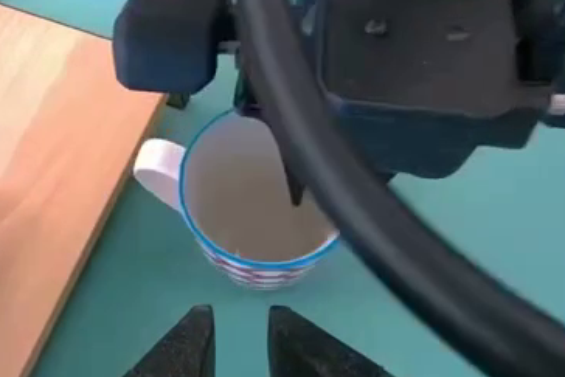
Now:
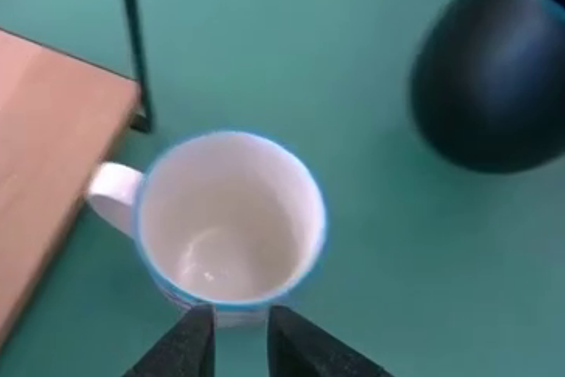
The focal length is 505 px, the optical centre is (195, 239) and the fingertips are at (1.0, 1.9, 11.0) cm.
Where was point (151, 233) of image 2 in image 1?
[193, 203]
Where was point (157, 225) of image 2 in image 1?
[197, 197]
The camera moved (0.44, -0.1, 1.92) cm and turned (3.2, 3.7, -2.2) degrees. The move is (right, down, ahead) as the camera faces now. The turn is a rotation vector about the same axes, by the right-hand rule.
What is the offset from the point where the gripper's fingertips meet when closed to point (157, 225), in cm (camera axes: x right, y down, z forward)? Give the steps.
Same point in image 1: (197, 197)
Lens distortion: small
Corrected for the turn = (197, 197) rotated by (-3.2, -3.7, 2.2) degrees = (165, 225)
Parallax in x = 165 - 157 = 8 px, too small to triangulate
Depth by eye ~ 23.8 cm
Right of the camera = (x - centre x) * depth / focal length = (157 - 195) * 23.8 / 505 = -1.8 cm
Down from the camera = (y - centre y) * depth / focal length = (225 - 239) * 23.8 / 505 = -0.7 cm
Offset = (right, down, depth) - fingertips = (-1.8, -0.7, 23.8) - (1.0, 1.9, 11.0) = (-2.8, -2.6, 12.8) cm
Would the fingertips close on that exact spot? no
